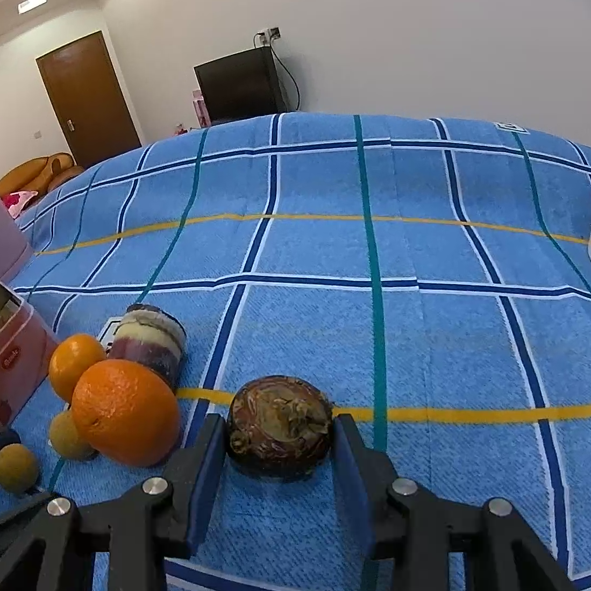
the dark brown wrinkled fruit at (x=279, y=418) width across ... 3.6 cm.
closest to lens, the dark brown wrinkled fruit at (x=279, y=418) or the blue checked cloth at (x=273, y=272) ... The dark brown wrinkled fruit.
